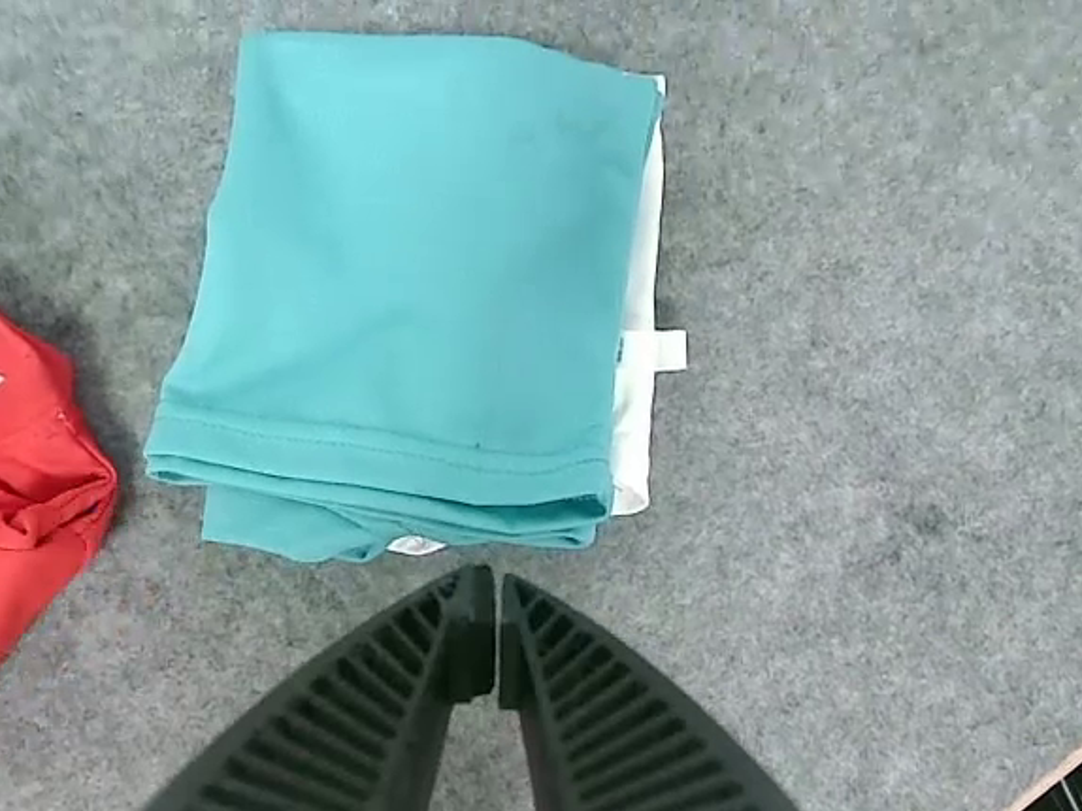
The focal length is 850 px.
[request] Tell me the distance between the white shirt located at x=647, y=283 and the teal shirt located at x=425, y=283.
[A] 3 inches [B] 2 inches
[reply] A
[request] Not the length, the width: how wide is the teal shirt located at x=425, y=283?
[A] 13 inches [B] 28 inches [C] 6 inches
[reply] C
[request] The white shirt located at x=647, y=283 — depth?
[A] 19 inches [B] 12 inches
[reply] B
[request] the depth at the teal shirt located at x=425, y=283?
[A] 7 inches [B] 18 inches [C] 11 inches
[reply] C
